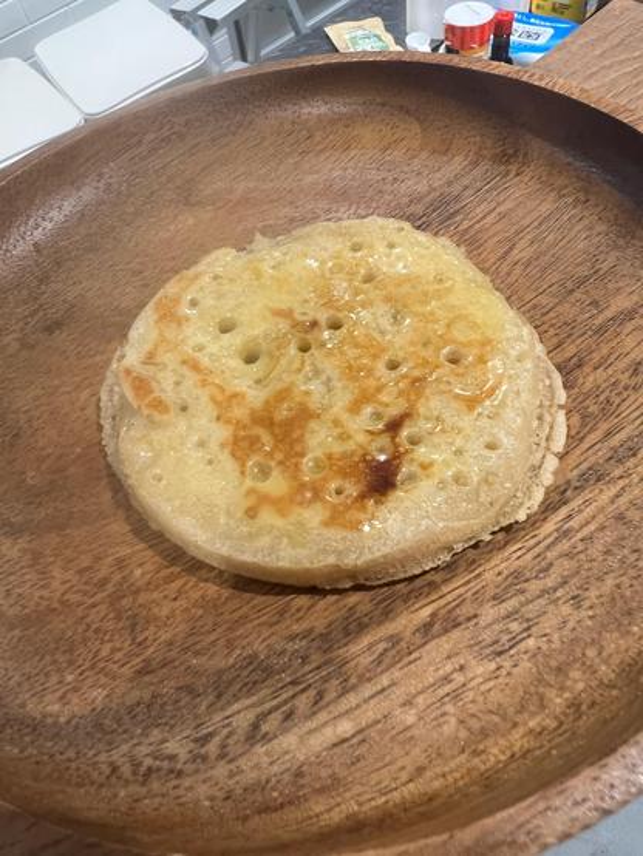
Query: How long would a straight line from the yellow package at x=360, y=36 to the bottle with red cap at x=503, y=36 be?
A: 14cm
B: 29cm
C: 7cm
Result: B
